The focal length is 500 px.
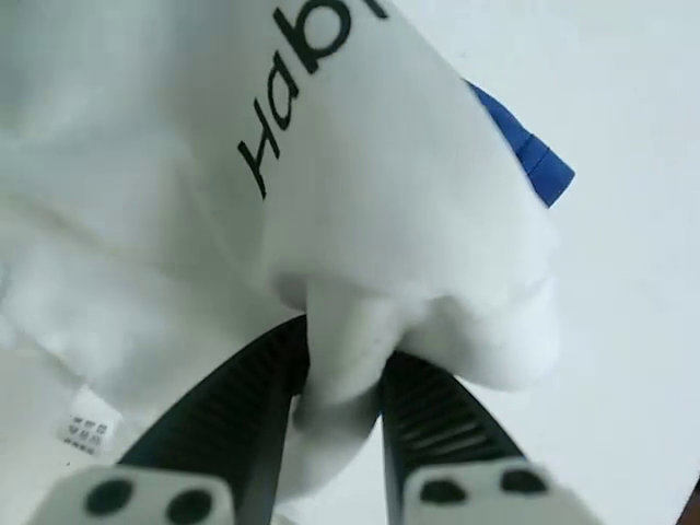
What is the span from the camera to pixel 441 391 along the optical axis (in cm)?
10.4

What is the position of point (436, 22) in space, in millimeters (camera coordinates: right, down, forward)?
(39, -98, 209)

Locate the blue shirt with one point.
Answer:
(524,143)

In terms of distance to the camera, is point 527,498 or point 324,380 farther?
point 324,380

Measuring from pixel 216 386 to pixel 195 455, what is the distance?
0.063ft

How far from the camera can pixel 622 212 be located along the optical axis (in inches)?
10.09

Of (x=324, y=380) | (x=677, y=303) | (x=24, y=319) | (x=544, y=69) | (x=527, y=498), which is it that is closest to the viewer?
(x=527, y=498)

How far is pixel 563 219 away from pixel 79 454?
239mm

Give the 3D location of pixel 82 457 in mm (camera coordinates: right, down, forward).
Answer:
(-103, 80, 197)

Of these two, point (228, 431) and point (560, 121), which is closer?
point (228, 431)

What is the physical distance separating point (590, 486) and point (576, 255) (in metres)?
0.142

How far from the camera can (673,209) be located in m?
0.266

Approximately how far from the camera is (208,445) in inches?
3.39

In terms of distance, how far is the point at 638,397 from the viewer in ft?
0.944

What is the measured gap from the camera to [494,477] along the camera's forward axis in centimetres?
7.7

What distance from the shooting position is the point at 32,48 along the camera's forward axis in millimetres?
155

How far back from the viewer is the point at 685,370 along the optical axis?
0.295 m

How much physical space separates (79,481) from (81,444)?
0.471ft
